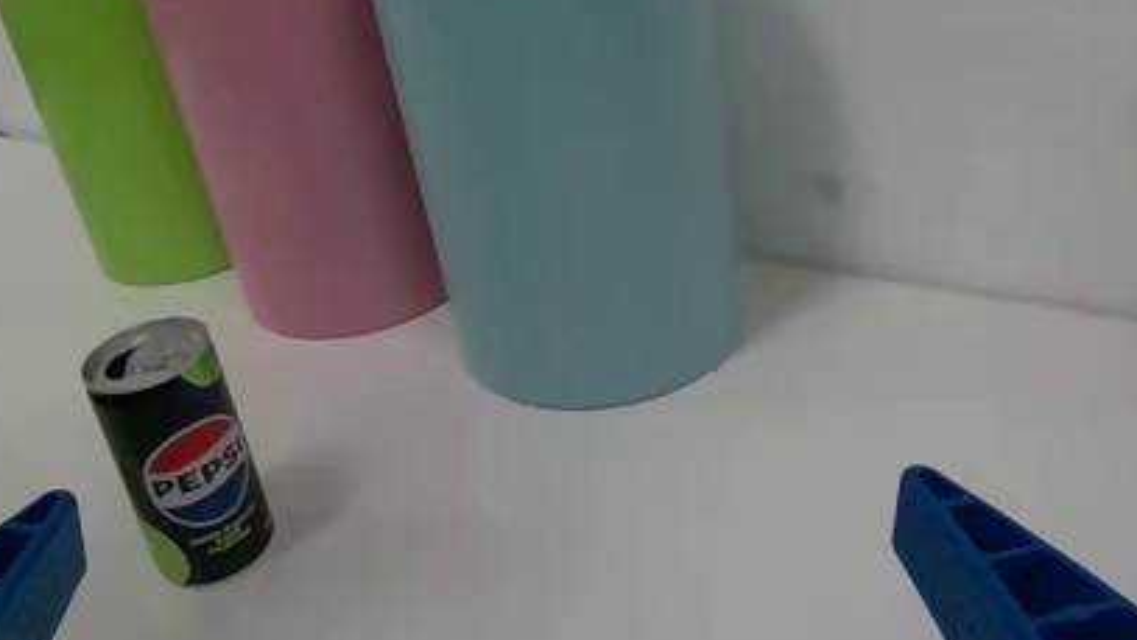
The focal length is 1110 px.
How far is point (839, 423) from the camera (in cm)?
48.0
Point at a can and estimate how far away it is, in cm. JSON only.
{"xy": [166, 406], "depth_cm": 42.4}
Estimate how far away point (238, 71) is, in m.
0.561
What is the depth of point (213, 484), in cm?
44.4
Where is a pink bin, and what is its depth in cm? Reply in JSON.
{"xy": [272, 54], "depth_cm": 55.4}
